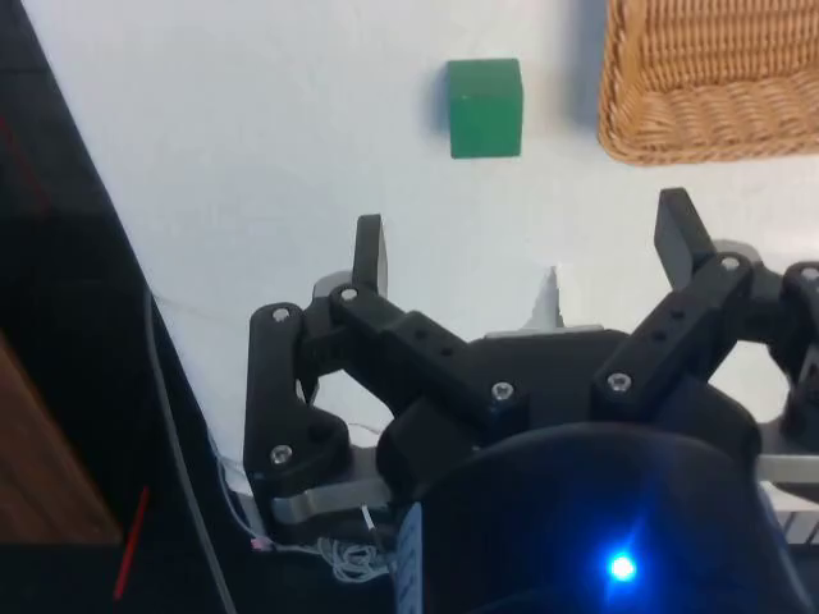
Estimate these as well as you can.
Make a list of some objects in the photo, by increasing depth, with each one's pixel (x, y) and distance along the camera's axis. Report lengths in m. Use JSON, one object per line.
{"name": "green cube", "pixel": [485, 96], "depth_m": 0.523}
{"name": "brown wicker basket", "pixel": [685, 81], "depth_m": 0.550}

